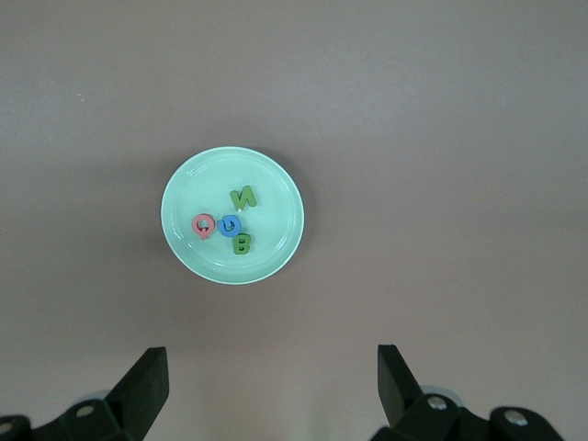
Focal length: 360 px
> How far above or below the gripper's pointing line does the blue letter at pixel column 227, row 225 sit in the in-hand camera in m? Digits only. Positive means up.
0.014
> How far should the end effector advance along its axis to be level with the blue letter at pixel column 227, row 225 in m? Digits only.
0.352
> Tell me which way, left or right, the TCP should go for the blue letter at pixel column 227, row 225.
left
> Where is the pink letter at pixel column 204, row 222 left-right relative to the gripper fingers, and how far in m? Digits only. Count left as positive.
0.118
